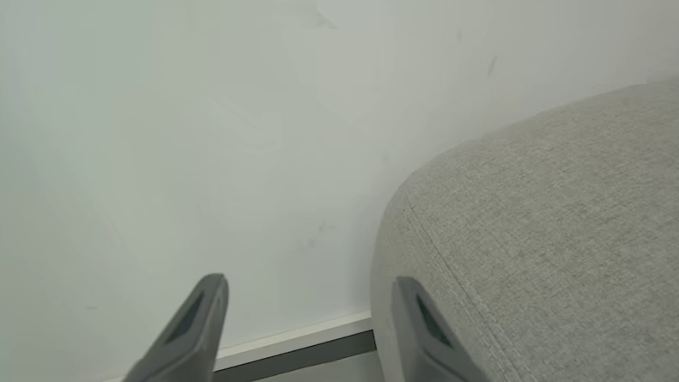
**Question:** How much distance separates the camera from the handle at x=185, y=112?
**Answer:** No handle in view, so I can't say.

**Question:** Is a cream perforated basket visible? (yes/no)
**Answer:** No.

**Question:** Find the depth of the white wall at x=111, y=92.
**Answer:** Approx. 40.3 centimeters.

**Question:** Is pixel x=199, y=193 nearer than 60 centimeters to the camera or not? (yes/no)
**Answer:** Yes.

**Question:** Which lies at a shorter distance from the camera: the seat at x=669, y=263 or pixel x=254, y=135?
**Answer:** The seat at x=669, y=263.

